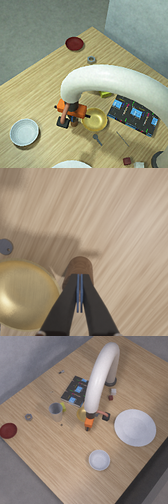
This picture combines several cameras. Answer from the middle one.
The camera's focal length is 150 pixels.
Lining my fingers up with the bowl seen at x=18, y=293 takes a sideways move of 8.8 centimetres to the left.
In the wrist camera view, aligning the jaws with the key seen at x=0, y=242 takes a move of 10.3 centimetres to the left and 2.0 centimetres up.
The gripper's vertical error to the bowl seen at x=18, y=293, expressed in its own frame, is 5.4 centimetres down.
